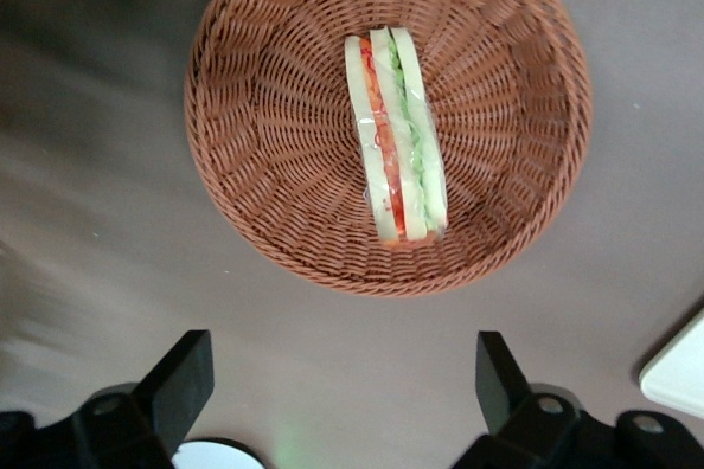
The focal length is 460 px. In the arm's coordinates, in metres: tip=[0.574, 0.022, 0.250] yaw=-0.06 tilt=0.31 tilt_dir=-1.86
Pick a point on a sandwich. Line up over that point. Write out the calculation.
Sandwich: at (395, 136)
Spot straight below the gripper: (377, 169)
Gap right in the picture: about 0.011 m
Gap up in the picture: about 0.018 m
Picture right, in the arm's axes = (cos(yaw), sin(yaw)) = (cos(-0.06), sin(-0.06)) = (0.998, -0.060)
Picture up, in the arm's axes = (-sin(yaw), cos(yaw)) = (0.060, 0.998)
Move = gap right * picture right + gap up * picture up = 0.011 * (0.998, -0.060) + 0.018 * (0.060, 0.998) = (0.012, 0.017) m
New position = tip + move = (0.574, 0.022) + (0.012, 0.017) = (0.586, 0.039) m
Distance to move = sqrt(0.012^2 + 0.017^2) = 0.021 m
Lined up to begin with (within 0.02 m)? 0.021 >= 0.02, so no
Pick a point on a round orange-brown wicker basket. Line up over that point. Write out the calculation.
Round orange-brown wicker basket: at (274, 114)
Spot straight below the gripper: (377, 169)
Gap right in the picture: about -0.091 m
Gap up in the picture: about 0.009 m
Picture right, in the arm's axes = (cos(yaw), sin(yaw)) = (cos(-0.06), sin(-0.06)) = (0.998, -0.060)
Picture up, in the arm's axes = (-sin(yaw), cos(yaw)) = (0.060, 0.998)
Move = gap right * picture right + gap up * picture up = -0.091 * (0.998, -0.060) + 0.009 * (0.060, 0.998) = (-0.090, 0.014) m
New position = tip + move = (0.574, 0.022) + (-0.090, 0.014) = (0.484, 0.036) m
Distance to move = sqrt((-0.090)^2 + 0.014^2) = 0.091 m
Lined up to begin with (within 0.02 m)? 0.091 >= 0.02, so no
